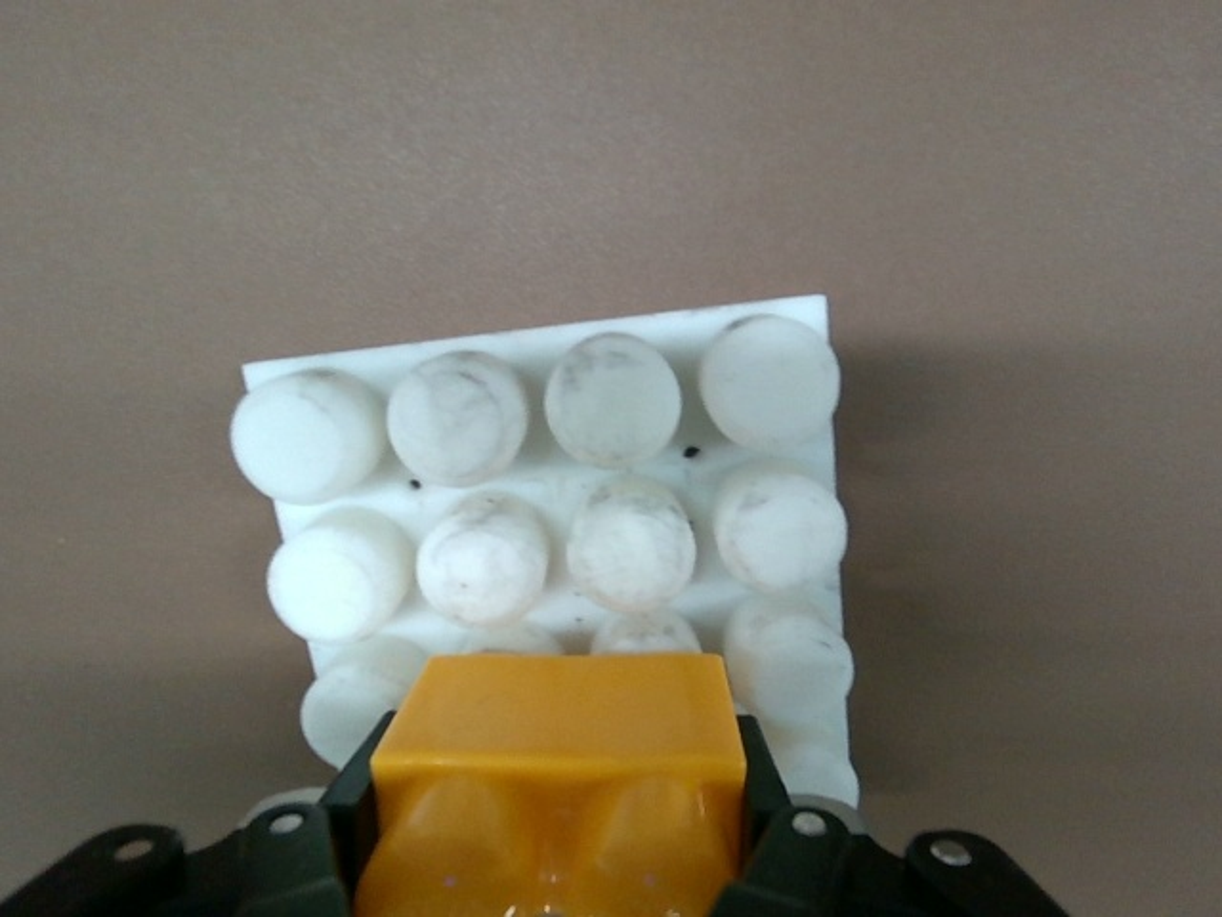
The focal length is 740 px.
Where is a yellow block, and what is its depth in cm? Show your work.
Pixel: (548, 784)
Edge pixels: (375, 786), (741, 786)
Size in the image = 741 − 375 = 366 px
Real size ≈ 6.0 cm
Distance from the camera = focal length × real size ÷ size in the image = 740 × 6.0 ÷ 366 = 12.1 cm
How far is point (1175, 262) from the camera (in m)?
0.163
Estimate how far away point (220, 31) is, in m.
0.150
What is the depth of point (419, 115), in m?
0.155
